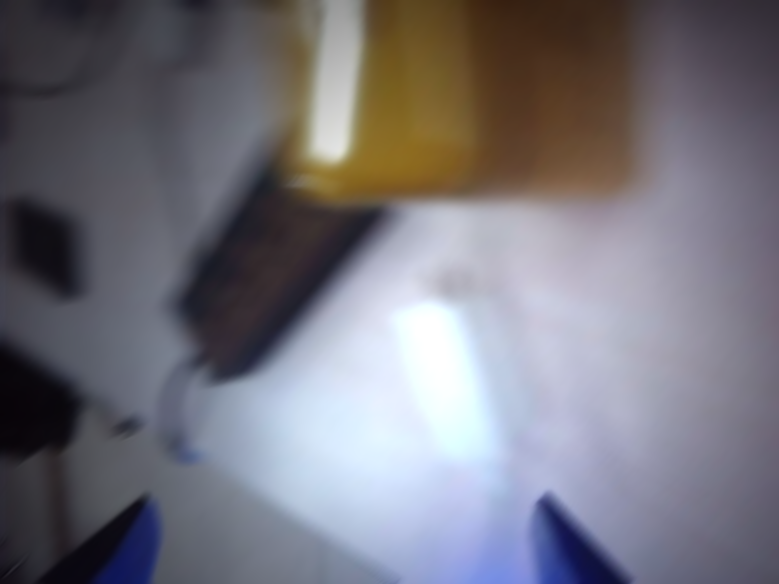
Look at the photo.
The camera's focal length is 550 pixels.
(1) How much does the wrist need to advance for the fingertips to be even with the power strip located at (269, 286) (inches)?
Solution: 8.3
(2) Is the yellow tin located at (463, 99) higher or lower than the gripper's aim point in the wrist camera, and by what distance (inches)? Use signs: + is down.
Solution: -2.1
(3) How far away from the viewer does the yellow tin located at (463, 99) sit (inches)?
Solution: 4.8
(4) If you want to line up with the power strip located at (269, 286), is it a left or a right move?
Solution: left
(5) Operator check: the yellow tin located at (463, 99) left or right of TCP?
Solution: right
